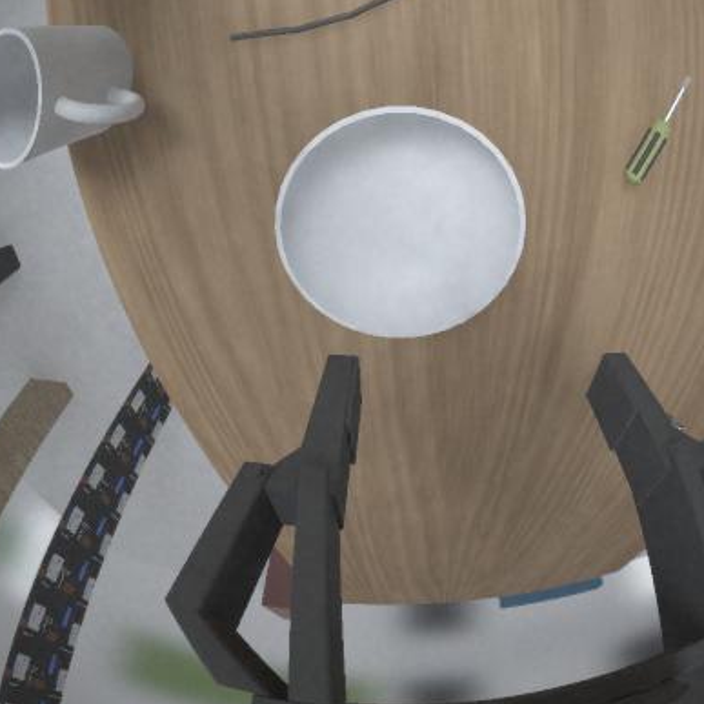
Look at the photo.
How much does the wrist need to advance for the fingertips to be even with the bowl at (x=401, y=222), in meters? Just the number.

0.123

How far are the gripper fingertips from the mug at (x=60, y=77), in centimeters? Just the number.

23.7

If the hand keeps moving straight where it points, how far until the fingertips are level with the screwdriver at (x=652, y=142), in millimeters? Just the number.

115

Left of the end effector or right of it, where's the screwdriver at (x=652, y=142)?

right

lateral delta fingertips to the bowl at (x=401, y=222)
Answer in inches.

left by 1.1

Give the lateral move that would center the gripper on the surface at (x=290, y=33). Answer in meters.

left by 0.089

